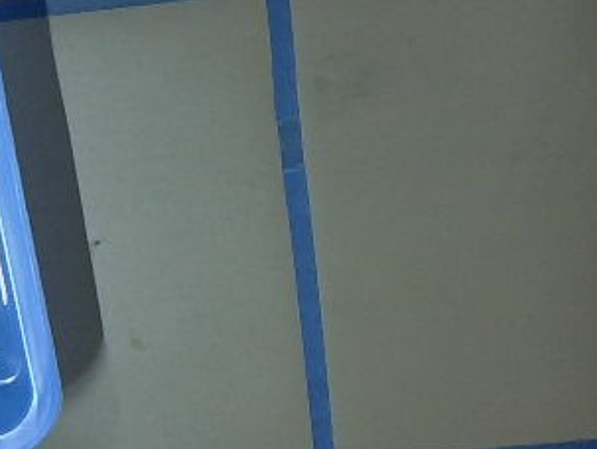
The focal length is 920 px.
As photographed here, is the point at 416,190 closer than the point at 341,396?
Yes

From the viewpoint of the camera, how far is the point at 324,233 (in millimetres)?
419

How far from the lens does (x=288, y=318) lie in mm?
433

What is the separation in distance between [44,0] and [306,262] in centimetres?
16.4

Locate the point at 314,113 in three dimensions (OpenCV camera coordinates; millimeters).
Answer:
(7, -49, 400)

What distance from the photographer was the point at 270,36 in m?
0.389

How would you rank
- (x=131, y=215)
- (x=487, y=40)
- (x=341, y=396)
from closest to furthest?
(x=487, y=40) < (x=131, y=215) < (x=341, y=396)

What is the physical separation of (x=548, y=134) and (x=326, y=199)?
102 mm

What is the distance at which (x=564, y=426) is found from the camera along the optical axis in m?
0.453

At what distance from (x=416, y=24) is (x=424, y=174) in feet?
0.220

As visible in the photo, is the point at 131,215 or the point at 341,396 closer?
the point at 131,215

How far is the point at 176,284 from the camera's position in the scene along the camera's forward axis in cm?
42.7

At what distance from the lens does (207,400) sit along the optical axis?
0.447 metres

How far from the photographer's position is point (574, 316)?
1.422 feet

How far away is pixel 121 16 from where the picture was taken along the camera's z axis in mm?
385

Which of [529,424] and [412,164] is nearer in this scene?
[412,164]

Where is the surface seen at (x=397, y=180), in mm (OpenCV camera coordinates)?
(44, -20, 410)

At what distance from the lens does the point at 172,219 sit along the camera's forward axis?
1.365 ft

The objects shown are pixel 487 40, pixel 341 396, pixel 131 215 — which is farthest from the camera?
pixel 341 396

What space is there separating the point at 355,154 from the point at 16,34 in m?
0.156

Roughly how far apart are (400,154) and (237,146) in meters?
0.073

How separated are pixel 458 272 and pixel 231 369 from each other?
116mm

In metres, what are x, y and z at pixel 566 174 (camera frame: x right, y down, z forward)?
(0.119, -0.023, 0.410)
